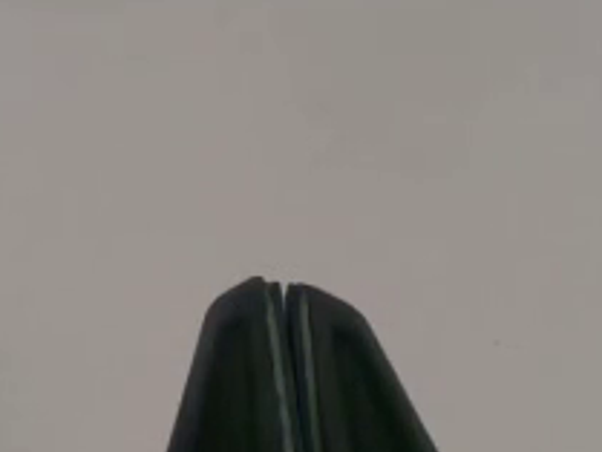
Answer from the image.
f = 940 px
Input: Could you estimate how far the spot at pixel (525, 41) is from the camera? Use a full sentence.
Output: The distance from the camera to the spot at pixel (525, 41) is 516 mm.
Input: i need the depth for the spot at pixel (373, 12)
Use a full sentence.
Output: Looking through the camera, the spot at pixel (373, 12) is about 521 mm away.
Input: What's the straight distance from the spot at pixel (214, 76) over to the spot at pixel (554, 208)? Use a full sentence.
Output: The vector from the spot at pixel (214, 76) to the spot at pixel (554, 208) has a length of 167 mm.
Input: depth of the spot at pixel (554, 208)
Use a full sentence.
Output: From the viewpoint of this photo, the spot at pixel (554, 208) is 421 mm away.
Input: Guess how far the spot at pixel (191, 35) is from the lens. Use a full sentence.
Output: The z-distance from the camera to the spot at pixel (191, 35) is 484 mm.
